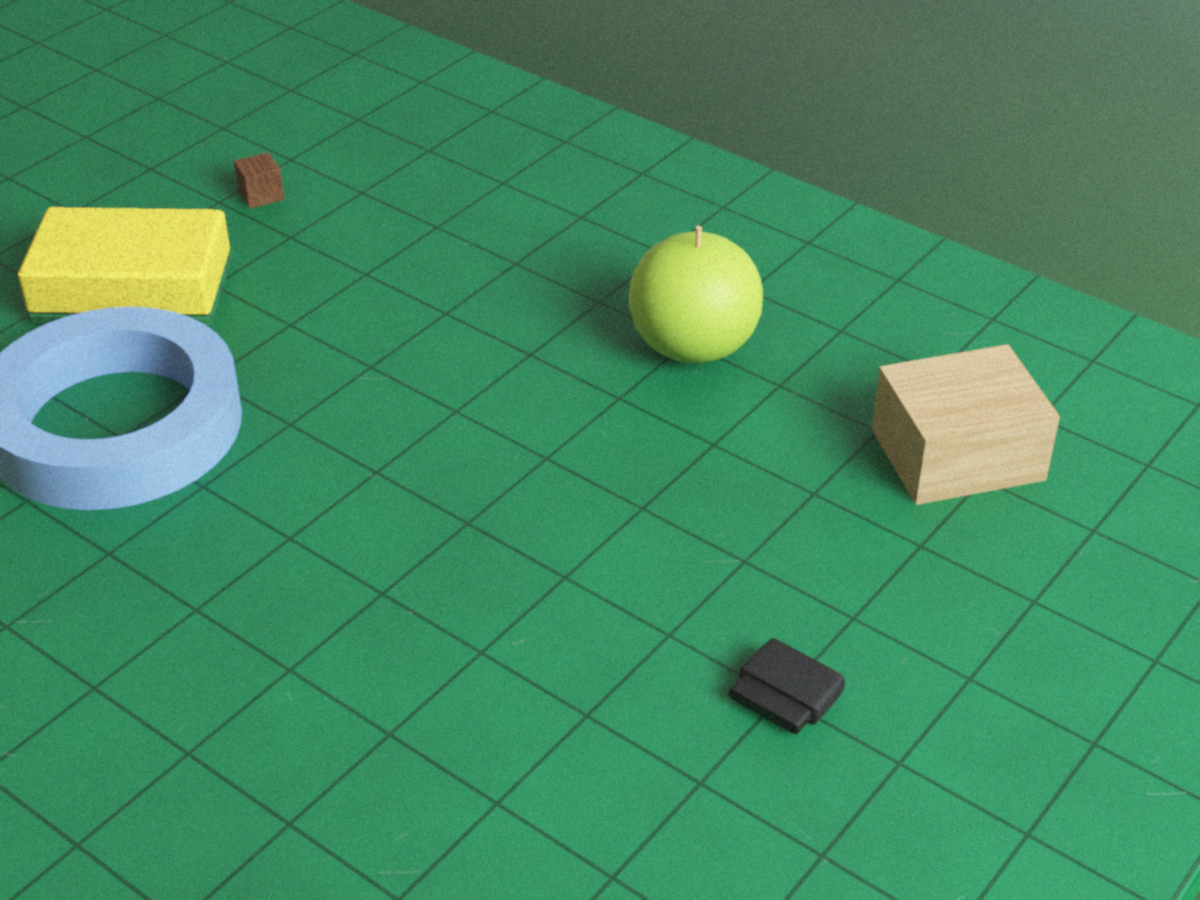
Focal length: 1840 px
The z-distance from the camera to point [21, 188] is 96.1cm.
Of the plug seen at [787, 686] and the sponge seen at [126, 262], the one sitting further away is the sponge.
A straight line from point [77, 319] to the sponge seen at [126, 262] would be 4.0cm long.
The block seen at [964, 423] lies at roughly 76.2cm from the camera.
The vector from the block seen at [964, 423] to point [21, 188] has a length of 51.0cm.
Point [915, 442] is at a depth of 76.6cm.
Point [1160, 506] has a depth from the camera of 77.7cm.
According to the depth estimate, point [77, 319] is 83.5cm from the camera.
